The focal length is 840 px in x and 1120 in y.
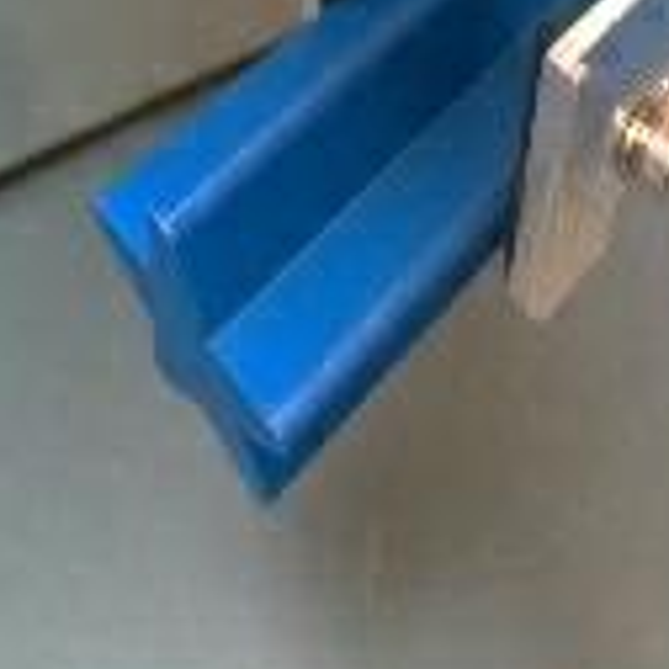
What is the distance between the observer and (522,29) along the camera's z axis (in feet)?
0.486

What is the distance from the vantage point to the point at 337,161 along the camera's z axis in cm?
13.2

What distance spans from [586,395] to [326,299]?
0.128 metres

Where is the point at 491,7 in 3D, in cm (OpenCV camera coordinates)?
(2.7, -4.3, 14.3)

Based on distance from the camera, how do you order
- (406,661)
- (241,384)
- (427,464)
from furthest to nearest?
(427,464) → (406,661) → (241,384)

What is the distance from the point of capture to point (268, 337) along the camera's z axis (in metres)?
0.124

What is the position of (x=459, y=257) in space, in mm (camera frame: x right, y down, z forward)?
(20, -9, 130)

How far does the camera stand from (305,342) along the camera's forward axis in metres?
0.122

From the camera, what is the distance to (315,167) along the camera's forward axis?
13.0cm

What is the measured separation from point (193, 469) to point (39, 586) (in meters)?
0.044

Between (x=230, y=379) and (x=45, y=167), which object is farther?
(x=45, y=167)

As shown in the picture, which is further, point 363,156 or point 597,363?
point 597,363

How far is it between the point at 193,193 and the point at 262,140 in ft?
0.041

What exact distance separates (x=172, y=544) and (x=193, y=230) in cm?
11.4

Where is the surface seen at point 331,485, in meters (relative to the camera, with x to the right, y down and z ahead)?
(0.000, 0.030, 0.223)

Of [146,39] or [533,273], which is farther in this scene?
[146,39]

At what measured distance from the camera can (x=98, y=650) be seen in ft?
0.684

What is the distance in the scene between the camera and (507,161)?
13.4cm

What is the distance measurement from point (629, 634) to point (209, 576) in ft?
0.349

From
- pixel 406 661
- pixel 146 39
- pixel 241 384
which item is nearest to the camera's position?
pixel 241 384

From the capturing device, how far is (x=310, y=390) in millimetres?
118

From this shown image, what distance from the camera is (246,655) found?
0.206 metres

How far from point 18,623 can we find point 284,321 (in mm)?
126
